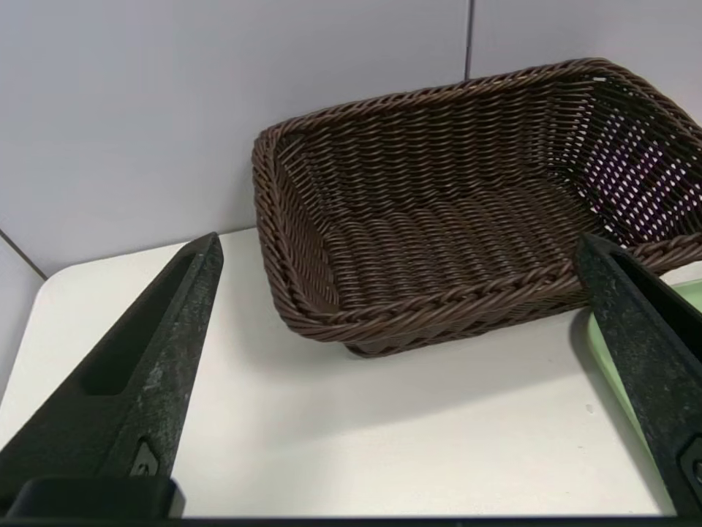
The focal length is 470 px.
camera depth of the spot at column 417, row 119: 37 centimetres
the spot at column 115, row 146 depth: 36 centimetres
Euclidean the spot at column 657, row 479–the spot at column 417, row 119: 29 centimetres
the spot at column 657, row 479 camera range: 27 centimetres
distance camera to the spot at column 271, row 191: 32 centimetres
